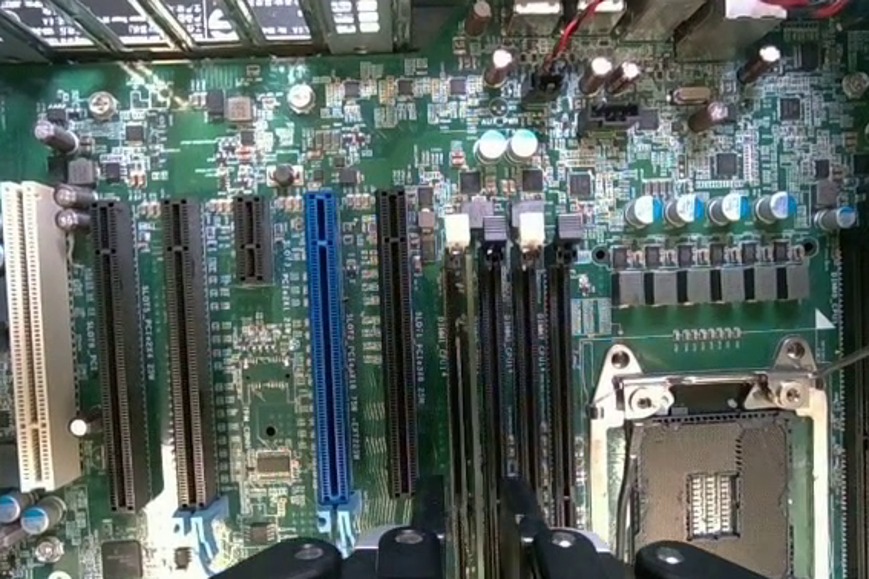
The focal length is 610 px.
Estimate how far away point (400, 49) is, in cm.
18.2
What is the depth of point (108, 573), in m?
0.18
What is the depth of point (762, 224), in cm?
18.8
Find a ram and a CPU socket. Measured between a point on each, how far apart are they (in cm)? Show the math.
Ram: at (463, 399), depth ≈ 18.5 cm
CPU socket: at (711, 483), depth ≈ 18.8 cm
Offset in the image plane ≈ 8.3 cm
Depth offset = 18.8 - 18.5 = 0.3 cm
Total distance = √(offset in the image plane² + depth offset²) = √(8.3² + 0.3²) = 8.3 cm
